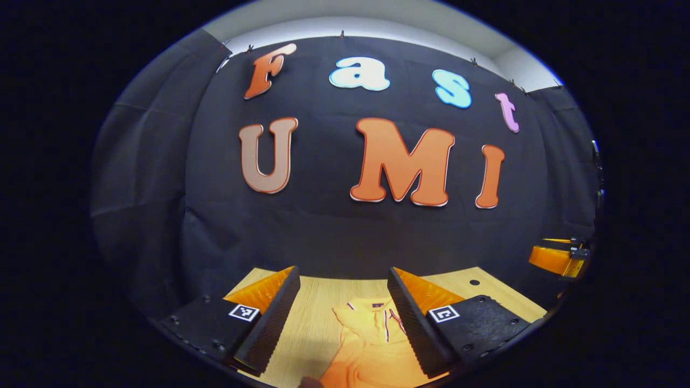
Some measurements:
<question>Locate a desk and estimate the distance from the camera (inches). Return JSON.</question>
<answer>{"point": [318, 301], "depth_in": 15.9}</answer>
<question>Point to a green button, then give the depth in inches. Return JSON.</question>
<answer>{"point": null, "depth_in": null}</answer>
